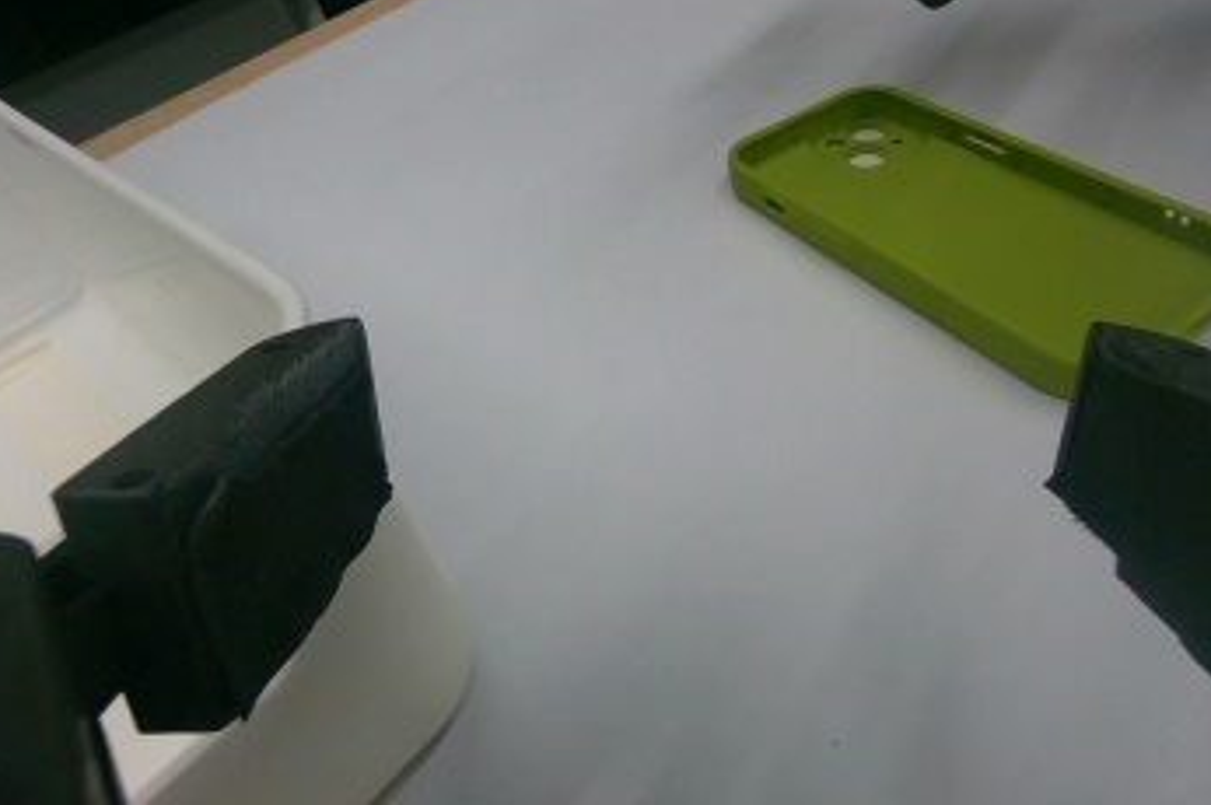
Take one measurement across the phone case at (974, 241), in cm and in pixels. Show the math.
Real size ≈ 15.9 cm
Opposite edges: (733, 147), (1199, 330)
Apparent size = √((1199 − 733)² + (330 − 147)²) = 501 px
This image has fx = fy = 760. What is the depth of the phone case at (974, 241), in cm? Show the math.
Distance = focal length × real size / apparent size = 760 × 15.9 / 501 = 24.1 cm
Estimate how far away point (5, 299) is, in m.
0.27
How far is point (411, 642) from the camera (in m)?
0.13
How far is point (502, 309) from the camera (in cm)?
25.0
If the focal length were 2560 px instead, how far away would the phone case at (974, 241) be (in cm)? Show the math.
Distance = focal length × real size / apparent size = 2560 × 15.9 / 501 = 81.2 cm
